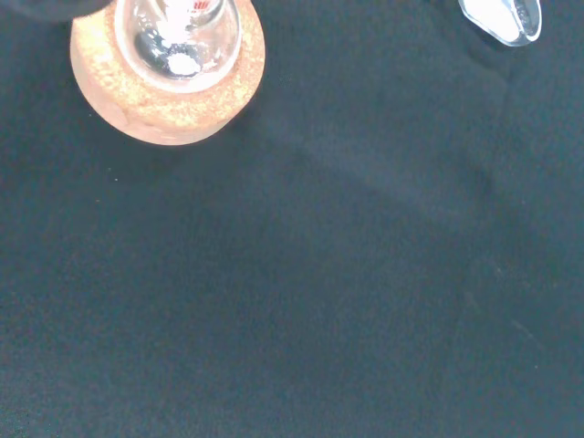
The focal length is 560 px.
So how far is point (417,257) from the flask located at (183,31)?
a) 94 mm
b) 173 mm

b

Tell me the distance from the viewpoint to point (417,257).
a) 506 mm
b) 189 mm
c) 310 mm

c

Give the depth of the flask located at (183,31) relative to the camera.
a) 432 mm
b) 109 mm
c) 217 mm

c

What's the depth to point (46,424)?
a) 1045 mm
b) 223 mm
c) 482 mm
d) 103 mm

b

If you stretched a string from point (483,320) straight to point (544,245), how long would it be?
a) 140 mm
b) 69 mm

b

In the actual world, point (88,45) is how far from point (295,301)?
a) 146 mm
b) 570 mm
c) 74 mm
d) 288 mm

a

